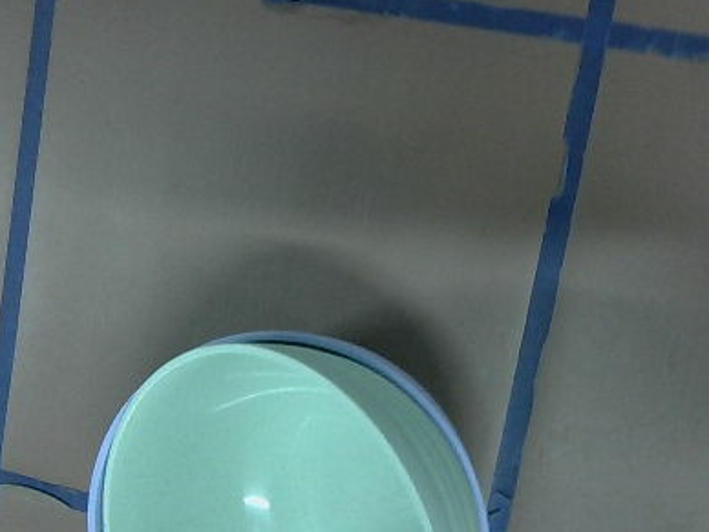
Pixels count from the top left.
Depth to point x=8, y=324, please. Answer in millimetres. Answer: About 403 mm
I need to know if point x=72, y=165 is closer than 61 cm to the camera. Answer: Yes
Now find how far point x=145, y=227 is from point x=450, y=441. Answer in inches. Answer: About 6.9 in
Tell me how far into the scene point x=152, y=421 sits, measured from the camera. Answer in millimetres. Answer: About 319 mm
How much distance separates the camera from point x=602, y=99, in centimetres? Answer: About 33.3 cm
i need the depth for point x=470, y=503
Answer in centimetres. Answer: About 28.0 cm
